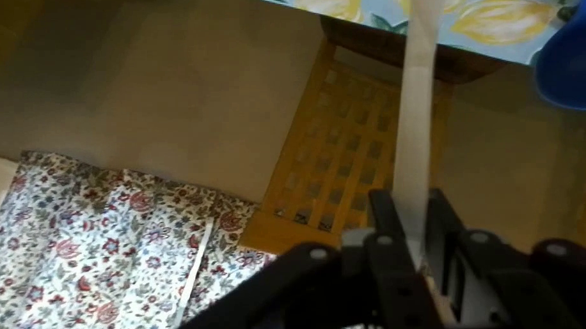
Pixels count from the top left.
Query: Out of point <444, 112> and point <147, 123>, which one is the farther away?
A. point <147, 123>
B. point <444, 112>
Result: A
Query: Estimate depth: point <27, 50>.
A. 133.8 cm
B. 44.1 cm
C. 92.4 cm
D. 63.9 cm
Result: A
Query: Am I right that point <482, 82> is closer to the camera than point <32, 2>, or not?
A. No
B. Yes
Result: A
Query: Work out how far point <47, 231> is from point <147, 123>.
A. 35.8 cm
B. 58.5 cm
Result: A
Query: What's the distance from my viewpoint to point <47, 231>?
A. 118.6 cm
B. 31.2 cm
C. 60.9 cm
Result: A
